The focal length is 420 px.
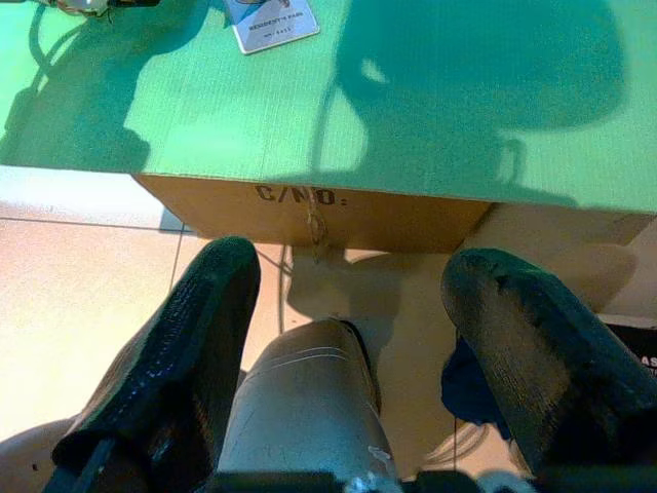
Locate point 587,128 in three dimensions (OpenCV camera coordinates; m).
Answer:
(0.160, -0.066, 0.248)

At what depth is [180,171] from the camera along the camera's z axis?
9.92 inches

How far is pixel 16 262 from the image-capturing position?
0.82 meters

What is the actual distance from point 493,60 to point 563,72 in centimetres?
4.4

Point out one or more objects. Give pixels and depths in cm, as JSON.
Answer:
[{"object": "tan floor tiles", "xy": [93, 298], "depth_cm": 78.3}]

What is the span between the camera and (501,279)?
0.262ft

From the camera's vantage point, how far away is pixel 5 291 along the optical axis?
809 millimetres

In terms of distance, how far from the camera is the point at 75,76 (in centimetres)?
27.8

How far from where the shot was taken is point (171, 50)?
10.85 inches

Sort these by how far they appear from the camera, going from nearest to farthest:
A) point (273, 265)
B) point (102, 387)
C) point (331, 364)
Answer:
1. point (102, 387)
2. point (331, 364)
3. point (273, 265)

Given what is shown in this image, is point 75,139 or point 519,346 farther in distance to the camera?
point 75,139

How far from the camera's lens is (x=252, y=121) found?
0.841 feet

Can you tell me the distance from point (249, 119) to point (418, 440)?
0.62m

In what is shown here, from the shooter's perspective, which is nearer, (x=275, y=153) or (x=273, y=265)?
(x=275, y=153)

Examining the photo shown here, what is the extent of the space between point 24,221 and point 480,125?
0.93 m

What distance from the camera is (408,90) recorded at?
258 millimetres

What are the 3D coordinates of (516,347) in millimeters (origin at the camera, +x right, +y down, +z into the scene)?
(35, 20, 75)

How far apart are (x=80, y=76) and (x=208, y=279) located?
0.899ft
